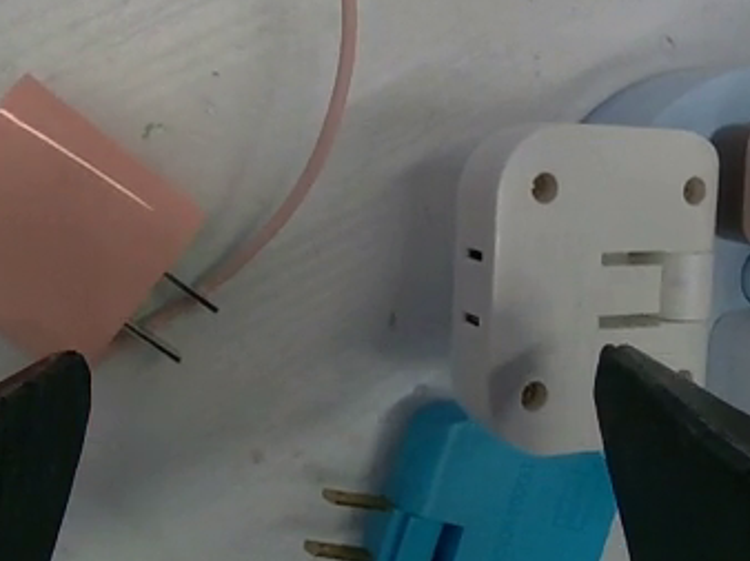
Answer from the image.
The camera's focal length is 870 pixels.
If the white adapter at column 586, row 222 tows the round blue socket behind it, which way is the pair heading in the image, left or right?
Left.
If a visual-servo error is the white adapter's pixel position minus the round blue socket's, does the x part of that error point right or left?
Left.
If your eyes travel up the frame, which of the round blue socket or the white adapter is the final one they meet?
The round blue socket.
